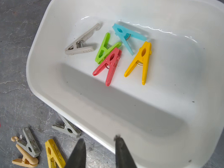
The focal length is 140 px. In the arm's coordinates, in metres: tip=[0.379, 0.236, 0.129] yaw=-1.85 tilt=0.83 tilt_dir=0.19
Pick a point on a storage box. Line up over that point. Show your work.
Storage box: at (132, 119)
Where the gripper would land: (133, 128)
Error right in the picture ≈ -0.001 m
Error up in the picture ≈ 0.010 m
Picture right, in the arm's axes = (cos(yaw), sin(yaw)) = (cos(-1.85), sin(-1.85)) = (-0.276, -0.961)
Picture up, in the arm's axes = (-sin(yaw), cos(yaw)) = (0.961, -0.276)
Move = error right * picture right + error up * picture up = -0.001 * (-0.276, -0.961) + 0.010 * (0.961, -0.276) = (0.010, -0.002) m
Goal = tip + move = (0.379, 0.236) + (0.010, -0.002) = (0.389, 0.234) m
Distance to move = sqrt(0.010^2 + (-0.002)^2) = 0.010 m
Lined up before the move (within 0.02 m)? 0.010 < 0.02, so yes
